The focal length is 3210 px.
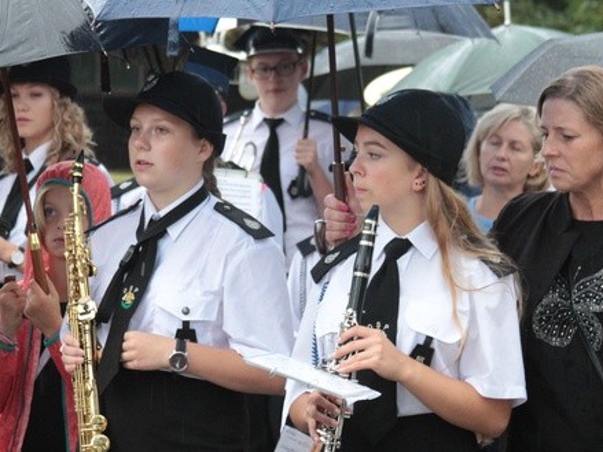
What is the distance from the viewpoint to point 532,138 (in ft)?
49.9

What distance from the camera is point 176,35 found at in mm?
10735

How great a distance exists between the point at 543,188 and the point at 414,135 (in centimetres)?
566

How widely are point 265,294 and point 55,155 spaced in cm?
372

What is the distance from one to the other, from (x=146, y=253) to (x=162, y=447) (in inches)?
26.8

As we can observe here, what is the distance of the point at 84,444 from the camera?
10.4m

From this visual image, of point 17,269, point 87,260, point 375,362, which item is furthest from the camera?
point 17,269

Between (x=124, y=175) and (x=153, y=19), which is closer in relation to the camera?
(x=153, y=19)

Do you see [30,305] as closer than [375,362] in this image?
No

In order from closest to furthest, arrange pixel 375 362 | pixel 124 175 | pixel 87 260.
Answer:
pixel 375 362 → pixel 87 260 → pixel 124 175

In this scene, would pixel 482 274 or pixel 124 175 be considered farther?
pixel 124 175

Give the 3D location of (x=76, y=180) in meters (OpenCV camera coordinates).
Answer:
(-0.78, -0.16, 11.09)

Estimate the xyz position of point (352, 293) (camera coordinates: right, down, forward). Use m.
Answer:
(0.15, 0.20, 9.51)

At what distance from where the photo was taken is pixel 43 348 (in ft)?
39.1

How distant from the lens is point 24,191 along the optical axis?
11.6 metres

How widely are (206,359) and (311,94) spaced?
20.2 feet

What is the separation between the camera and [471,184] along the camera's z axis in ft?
51.2

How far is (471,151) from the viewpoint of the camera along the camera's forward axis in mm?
15527

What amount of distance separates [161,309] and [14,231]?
3348mm

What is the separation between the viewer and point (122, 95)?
11082mm

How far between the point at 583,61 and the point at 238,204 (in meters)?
3.69

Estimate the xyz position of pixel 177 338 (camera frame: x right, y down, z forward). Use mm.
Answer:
(-395, 360, 10244)

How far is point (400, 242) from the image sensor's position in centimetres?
981
